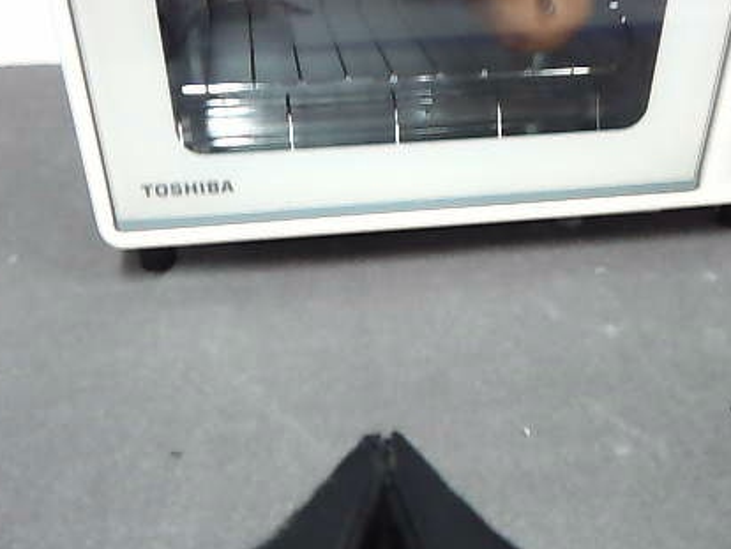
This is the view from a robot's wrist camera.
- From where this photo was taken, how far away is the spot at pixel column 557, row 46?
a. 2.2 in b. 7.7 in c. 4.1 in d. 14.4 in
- d. 14.4 in
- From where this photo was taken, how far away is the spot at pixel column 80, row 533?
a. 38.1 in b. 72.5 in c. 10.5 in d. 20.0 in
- c. 10.5 in
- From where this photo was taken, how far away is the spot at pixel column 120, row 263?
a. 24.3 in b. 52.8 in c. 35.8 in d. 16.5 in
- d. 16.5 in
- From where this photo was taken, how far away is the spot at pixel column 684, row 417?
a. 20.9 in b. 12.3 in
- b. 12.3 in
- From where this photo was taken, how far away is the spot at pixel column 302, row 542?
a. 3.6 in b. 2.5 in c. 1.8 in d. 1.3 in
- a. 3.6 in
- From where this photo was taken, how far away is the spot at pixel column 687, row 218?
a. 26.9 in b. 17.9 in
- b. 17.9 in
